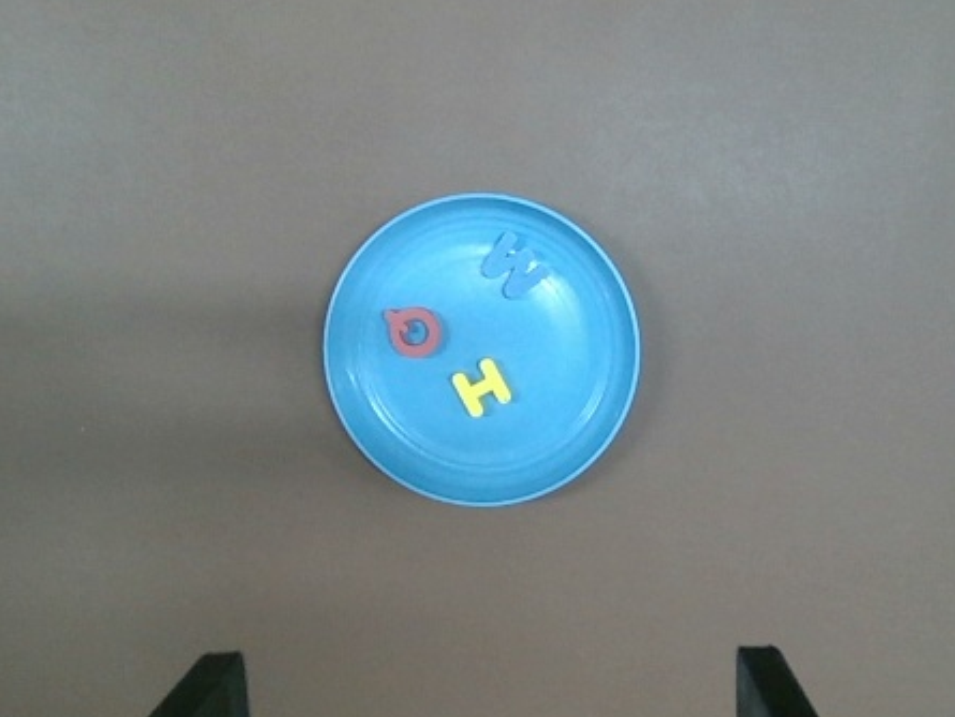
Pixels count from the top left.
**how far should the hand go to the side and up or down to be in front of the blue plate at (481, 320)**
2.9 cm to the left, 4.0 cm up.

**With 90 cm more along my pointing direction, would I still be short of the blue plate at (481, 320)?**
No.

